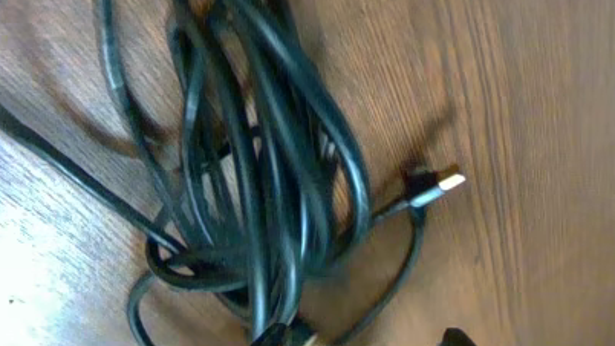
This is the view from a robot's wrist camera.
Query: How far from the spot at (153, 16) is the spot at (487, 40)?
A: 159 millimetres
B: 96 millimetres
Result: A
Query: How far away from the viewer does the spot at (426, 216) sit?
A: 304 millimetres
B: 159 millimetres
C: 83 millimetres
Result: A
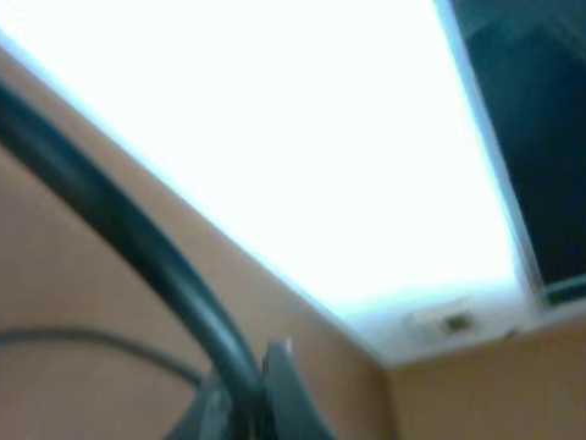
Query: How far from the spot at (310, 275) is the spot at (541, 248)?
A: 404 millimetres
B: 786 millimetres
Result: A
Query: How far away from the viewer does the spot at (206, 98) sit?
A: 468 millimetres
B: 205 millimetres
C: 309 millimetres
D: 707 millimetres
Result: A
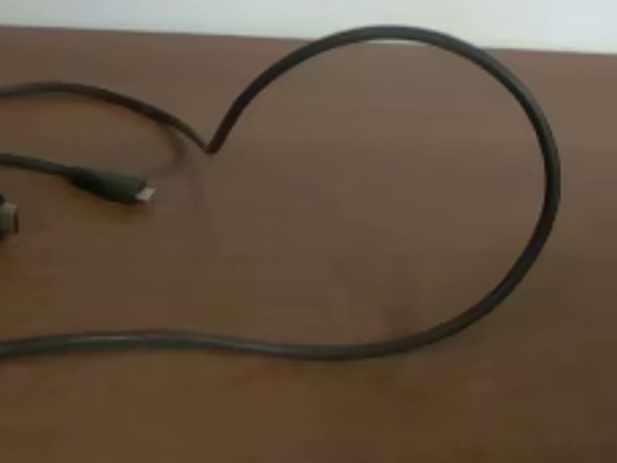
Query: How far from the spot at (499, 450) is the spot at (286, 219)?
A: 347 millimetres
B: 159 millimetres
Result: B
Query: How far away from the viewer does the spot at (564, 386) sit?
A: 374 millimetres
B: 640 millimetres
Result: A
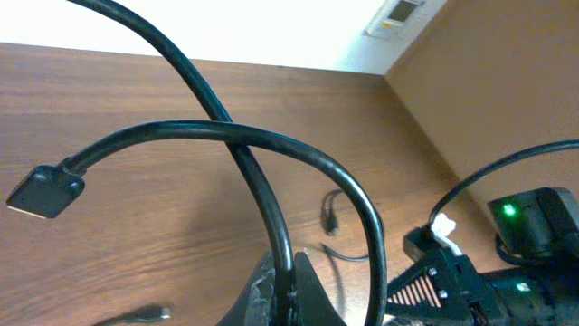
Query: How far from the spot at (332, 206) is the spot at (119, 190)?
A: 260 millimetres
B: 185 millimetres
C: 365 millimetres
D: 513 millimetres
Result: C
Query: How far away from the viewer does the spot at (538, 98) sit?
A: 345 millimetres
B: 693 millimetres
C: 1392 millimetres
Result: B
